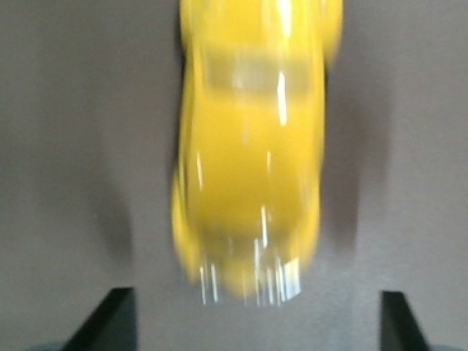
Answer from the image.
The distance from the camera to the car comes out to 12.5cm.
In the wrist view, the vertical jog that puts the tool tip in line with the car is 6.7cm up.
